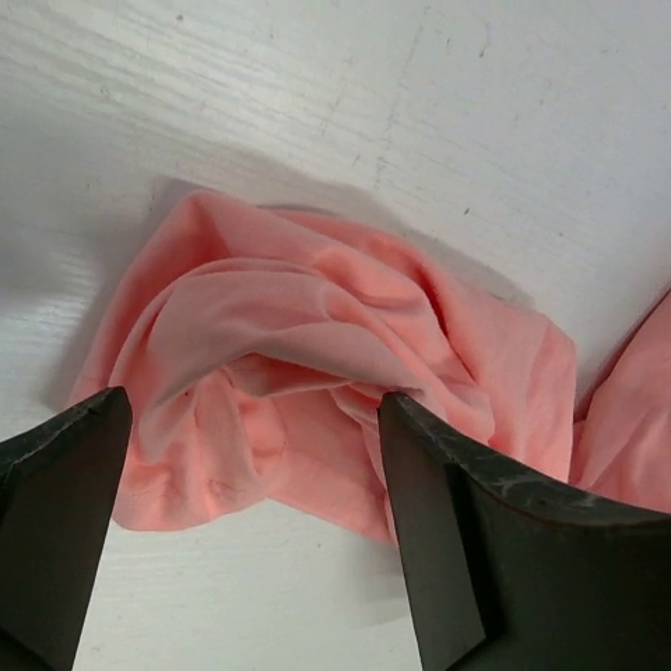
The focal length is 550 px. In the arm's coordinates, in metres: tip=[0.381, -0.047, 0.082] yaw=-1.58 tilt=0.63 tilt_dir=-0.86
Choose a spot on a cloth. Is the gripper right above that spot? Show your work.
Cloth: pixel (256, 336)
Where the gripper would land: (232, 380)
Error right in the image ≈ 0.003 m
Error up in the image ≈ 0.017 m
Image right, in the arm's axes = (cos(yaw), sin(yaw)) = (cos(-1.58), sin(-1.58)) = (-0.009, -1.000)
Image up, in the arm's axes = (-sin(yaw), cos(yaw)) = (1.000, -0.009)
Move = error right × image right + error up × image up = 0.003 × (-0.009, -1.000) + 0.017 × (1.000, -0.009) = (0.017, -0.003) m
New position = tip + move = (0.381, -0.047) + (0.017, -0.003) = (0.398, -0.050) m
Distance to move = √(0.017² + (-0.003)²) = 0.017 m
Lined up (within 0.02 m)? 0.017 < 0.02, so yes
